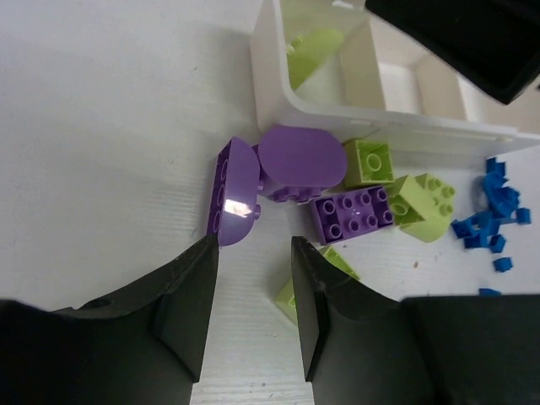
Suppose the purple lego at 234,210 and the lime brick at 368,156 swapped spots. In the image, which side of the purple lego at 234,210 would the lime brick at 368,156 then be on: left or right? left
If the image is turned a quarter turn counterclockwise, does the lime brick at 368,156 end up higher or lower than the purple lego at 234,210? higher
